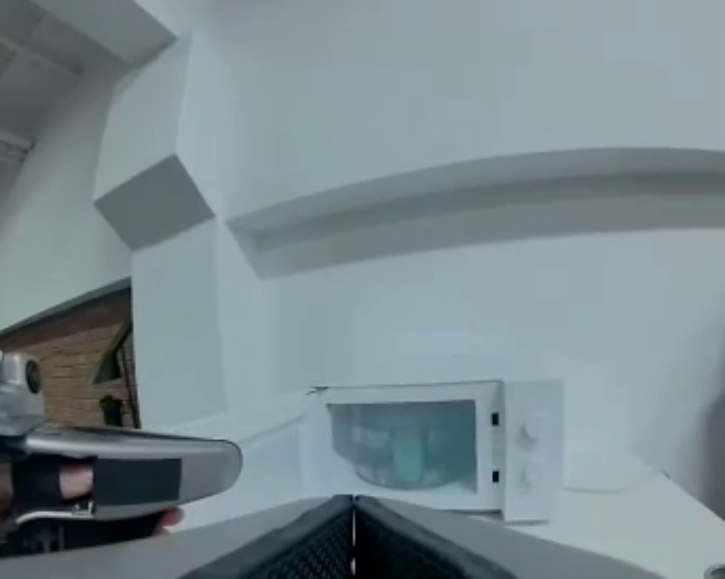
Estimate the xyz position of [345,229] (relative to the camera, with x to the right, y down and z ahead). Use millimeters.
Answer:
(-48, -173, 916)

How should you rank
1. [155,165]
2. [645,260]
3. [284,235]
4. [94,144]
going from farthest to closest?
1. [94,144]
2. [284,235]
3. [155,165]
4. [645,260]

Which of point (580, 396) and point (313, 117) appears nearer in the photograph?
point (580, 396)

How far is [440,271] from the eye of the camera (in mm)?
818

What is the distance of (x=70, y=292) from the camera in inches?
45.72

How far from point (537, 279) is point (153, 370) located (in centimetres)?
111.6

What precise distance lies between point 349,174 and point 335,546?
76.9 cm

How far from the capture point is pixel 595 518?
378 mm

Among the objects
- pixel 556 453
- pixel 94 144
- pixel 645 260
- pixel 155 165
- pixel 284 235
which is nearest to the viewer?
pixel 556 453

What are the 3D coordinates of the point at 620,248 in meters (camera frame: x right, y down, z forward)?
(0.647, -0.123, 0.684)

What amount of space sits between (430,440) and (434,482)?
0.085m

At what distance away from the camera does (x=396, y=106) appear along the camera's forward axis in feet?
2.463

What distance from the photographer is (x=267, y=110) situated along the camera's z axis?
2.860 feet

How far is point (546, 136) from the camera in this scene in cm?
63.3

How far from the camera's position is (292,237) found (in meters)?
0.966

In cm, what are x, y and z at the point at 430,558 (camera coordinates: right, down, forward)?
(1.8, 6.9, 6.4)

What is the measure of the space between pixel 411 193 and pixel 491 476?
685 mm

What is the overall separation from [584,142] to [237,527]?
0.847 meters

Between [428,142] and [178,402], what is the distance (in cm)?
94.9

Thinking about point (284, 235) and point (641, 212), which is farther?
point (284, 235)

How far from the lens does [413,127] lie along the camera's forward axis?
2.393 feet

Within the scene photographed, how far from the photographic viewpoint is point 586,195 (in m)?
0.727

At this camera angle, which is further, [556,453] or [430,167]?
[430,167]
